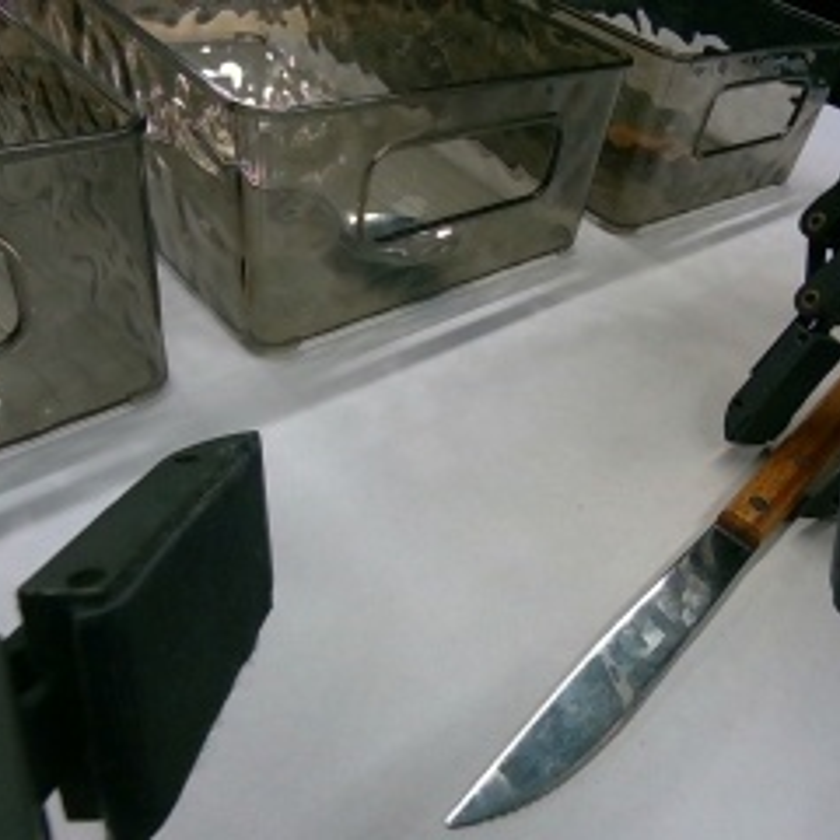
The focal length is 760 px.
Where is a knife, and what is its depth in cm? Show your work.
Pixel: (600, 694)
Edge pixels: (645, 591), (695, 635)
Size in pixels = √((695 − 645)² + (635 − 591)²) = 67 px
Actual size ≈ 1.6 cm
Distance = focal length × actual size ÷ size in pixels = 760 × 1.6 ÷ 67 = 18.1 cm
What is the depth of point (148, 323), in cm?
19.8
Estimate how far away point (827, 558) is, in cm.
21.1
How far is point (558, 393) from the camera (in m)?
0.246
